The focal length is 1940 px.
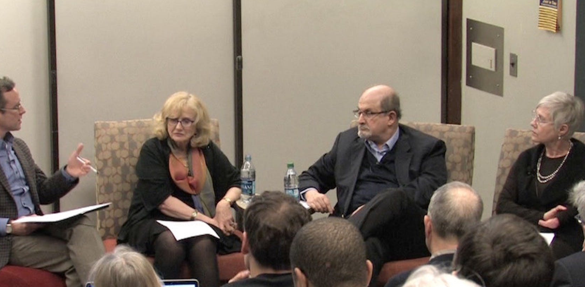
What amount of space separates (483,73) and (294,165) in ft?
4.74

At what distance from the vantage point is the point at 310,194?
9947 mm

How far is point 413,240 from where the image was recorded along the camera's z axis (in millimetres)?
9163

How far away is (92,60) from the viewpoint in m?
11.0

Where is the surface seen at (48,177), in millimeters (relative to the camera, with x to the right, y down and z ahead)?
(-1291, 180, 10261)

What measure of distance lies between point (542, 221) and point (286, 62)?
305 centimetres

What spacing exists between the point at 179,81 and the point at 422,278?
26.1ft

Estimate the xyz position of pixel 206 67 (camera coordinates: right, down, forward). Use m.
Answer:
(-0.51, -0.45, 11.55)

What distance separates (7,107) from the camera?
9.13m

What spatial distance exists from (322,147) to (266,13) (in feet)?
3.24

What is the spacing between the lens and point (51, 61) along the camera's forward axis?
10781mm

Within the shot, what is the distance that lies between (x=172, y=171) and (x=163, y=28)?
170 centimetres

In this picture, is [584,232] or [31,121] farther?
[31,121]

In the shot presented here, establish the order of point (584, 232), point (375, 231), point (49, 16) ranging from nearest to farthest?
point (584, 232)
point (375, 231)
point (49, 16)

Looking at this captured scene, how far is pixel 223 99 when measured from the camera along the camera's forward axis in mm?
11724

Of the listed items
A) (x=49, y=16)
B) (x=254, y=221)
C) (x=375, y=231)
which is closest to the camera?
(x=254, y=221)

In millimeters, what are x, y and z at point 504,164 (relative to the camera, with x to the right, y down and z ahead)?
(1116, 112, 10243)

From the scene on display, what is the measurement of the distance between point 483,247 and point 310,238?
17.3 inches

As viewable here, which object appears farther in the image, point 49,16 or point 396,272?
point 49,16

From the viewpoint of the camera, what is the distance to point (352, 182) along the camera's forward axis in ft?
32.8

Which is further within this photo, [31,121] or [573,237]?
[31,121]

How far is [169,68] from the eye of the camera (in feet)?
37.3

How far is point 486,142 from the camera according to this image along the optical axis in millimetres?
12700
